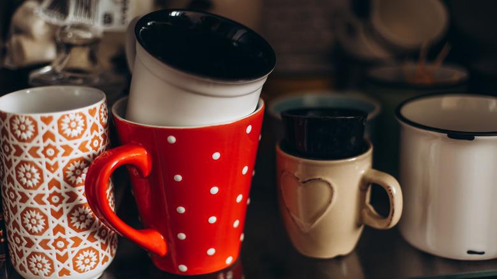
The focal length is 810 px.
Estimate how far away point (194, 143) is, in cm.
52.3
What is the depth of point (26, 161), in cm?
52.2
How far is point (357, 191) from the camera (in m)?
0.58
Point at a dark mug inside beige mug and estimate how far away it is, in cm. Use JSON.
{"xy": [324, 132], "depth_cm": 55.6}
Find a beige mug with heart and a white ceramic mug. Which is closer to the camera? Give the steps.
Beige mug with heart: pixel (332, 201), depth ≈ 57.1 cm
White ceramic mug: pixel (186, 83), depth ≈ 50.4 cm
Comparison: 50.4 < 57.1
Closer: white ceramic mug
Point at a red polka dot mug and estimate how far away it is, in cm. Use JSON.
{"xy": [182, 189], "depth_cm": 53.8}
